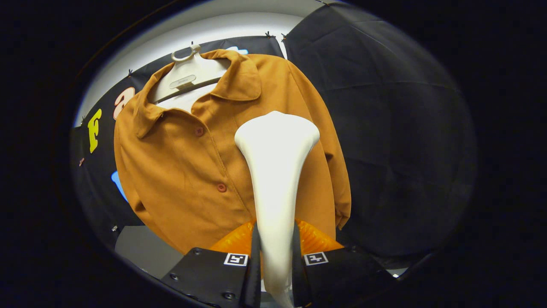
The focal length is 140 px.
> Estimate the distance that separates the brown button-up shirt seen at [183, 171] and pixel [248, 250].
18.0cm.
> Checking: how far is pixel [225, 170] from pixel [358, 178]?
68.7cm.
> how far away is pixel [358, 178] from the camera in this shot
64.8cm.
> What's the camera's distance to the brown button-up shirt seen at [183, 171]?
19.0cm.
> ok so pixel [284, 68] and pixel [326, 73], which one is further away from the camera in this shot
Pixel [326, 73].
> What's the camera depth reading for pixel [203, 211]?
20.8cm.
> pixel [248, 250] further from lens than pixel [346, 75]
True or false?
False.
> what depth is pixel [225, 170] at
20.3cm.
